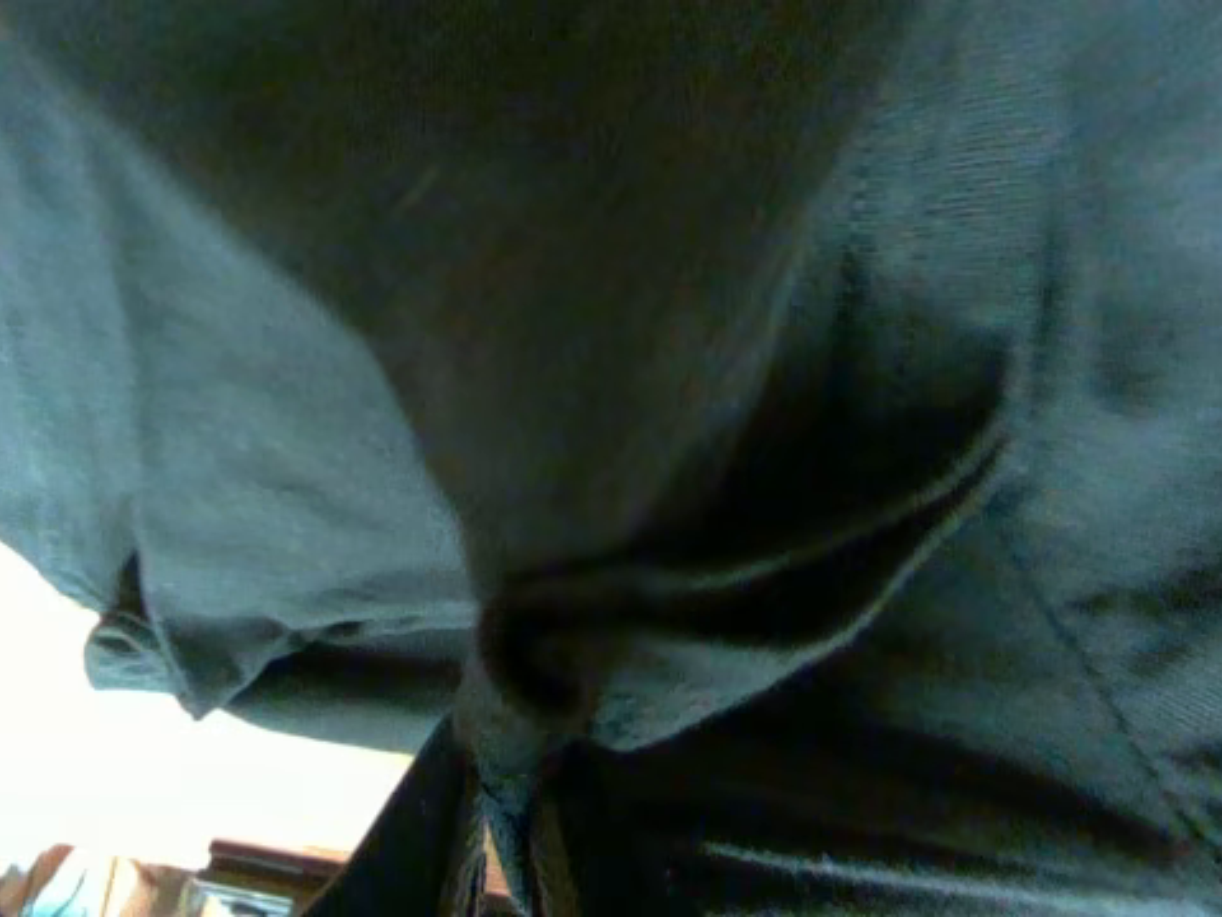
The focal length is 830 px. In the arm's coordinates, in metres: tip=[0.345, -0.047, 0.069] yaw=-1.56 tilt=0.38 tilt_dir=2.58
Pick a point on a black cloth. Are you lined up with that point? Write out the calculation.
Black cloth: at (650, 266)
Where the gripper would land: (594, 370)
Offset right in the picture ≈ 0.007 m
Offset up in the picture ≈ 0.025 m
Picture right, in the arm's axes = (cos(yaw), sin(yaw)) = (cos(-1.56), sin(-1.56)) = (0.011, -1.000)
Picture up, in the arm's axes = (-sin(yaw), cos(yaw)) = (1.000, 0.011)
Move = offset right * picture right + offset up * picture up = 0.007 * (0.011, -1.000) + 0.025 * (1.000, 0.011) = (0.025, -0.007) m
Goal = tip + move = (0.345, -0.047) + (0.025, -0.007) = (0.370, -0.054) m
Length of the move = sqrt(0.025^2 + (-0.007)^2) = 0.026 m
Lined up (within 0.02 m)? 0.026 >= 0.02, so no
